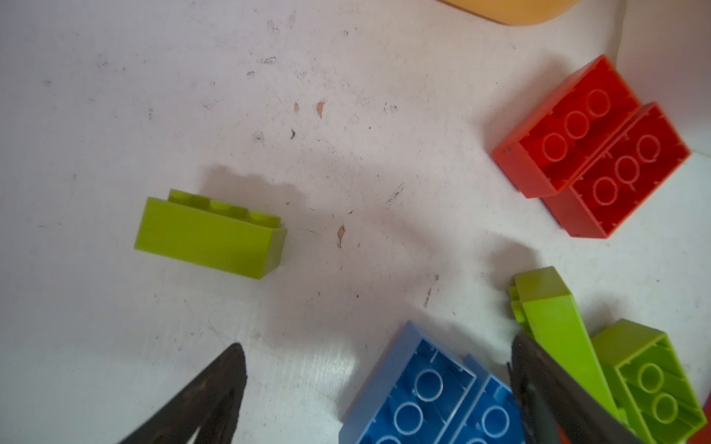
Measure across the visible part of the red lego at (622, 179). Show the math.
True size: about 3.1 cm
Endpoints: (599, 154), (643, 201)
Size in the image = sqrt((643 - 599)^2 + (201 - 154)^2) = 64 px
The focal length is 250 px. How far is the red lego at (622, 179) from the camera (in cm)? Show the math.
Depth = focal length * true size / size in the image = 250 * 3.1 / 64 = 12.1 cm
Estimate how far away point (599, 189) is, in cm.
12.7
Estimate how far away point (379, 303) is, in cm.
13.2
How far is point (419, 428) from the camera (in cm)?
11.5
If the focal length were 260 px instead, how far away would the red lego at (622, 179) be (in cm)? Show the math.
Depth = focal length * true size / size in the image = 260 * 3.1 / 64 = 12.6 cm
